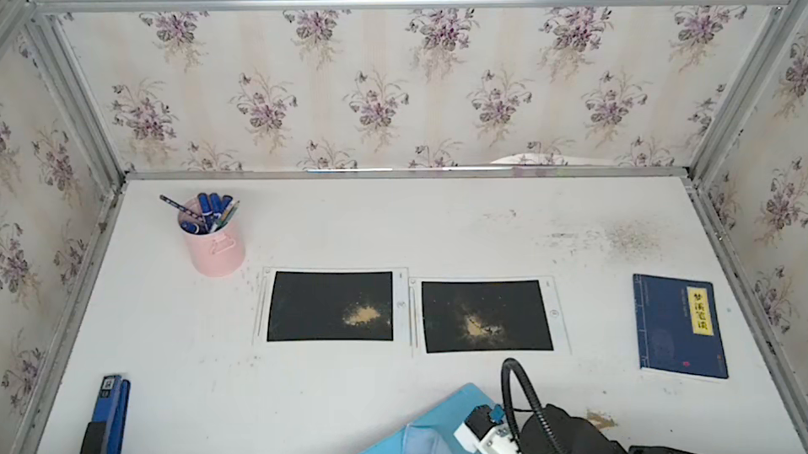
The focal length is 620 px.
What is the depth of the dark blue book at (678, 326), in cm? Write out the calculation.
Edge pixels: (637, 326), (720, 326)
Actual size ≈ 13.5 cm
Apparent size = 720 − 637 = 83 px
Distance = focal length × actual size ÷ apparent size = 620 × 13.5 ÷ 83 = 100.8 cm
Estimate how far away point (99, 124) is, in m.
1.16
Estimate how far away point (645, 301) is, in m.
1.04
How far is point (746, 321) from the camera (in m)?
1.03
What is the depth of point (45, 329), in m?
1.04
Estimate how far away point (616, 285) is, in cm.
107.0
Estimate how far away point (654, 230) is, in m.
1.15
